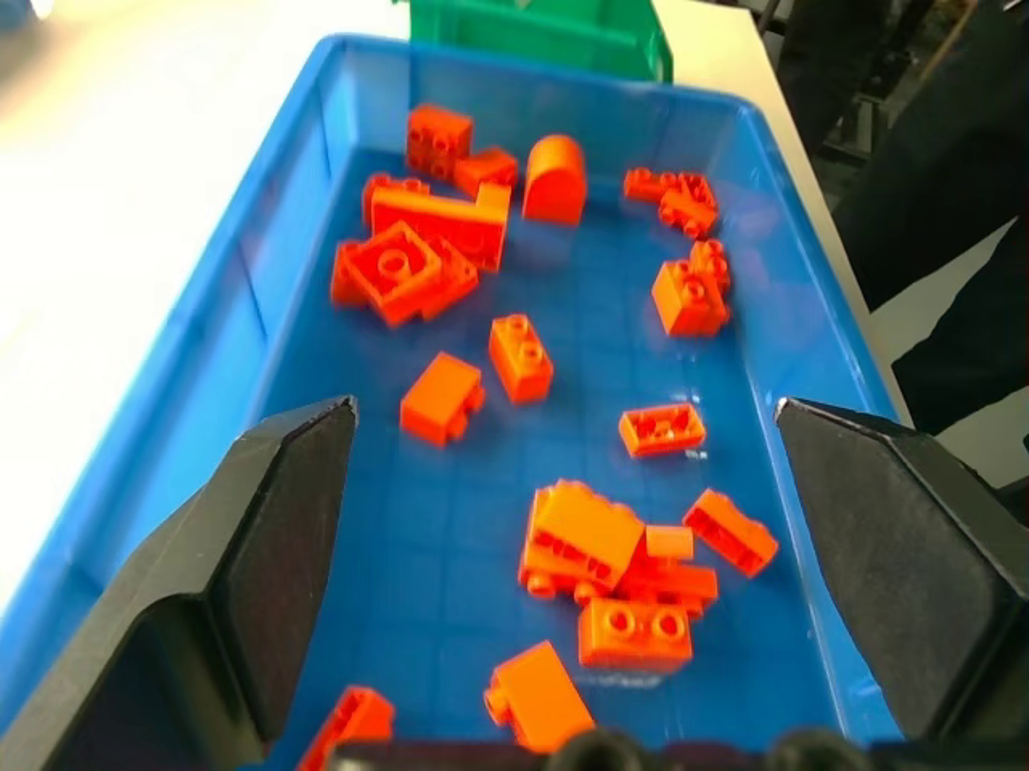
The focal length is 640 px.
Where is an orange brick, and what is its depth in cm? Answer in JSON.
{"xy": [534, 697], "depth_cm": 17.2}
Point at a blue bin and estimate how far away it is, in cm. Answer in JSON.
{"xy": [426, 609], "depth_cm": 19.6}
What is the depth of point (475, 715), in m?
0.18
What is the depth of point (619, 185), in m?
0.35
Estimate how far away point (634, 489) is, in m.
0.23
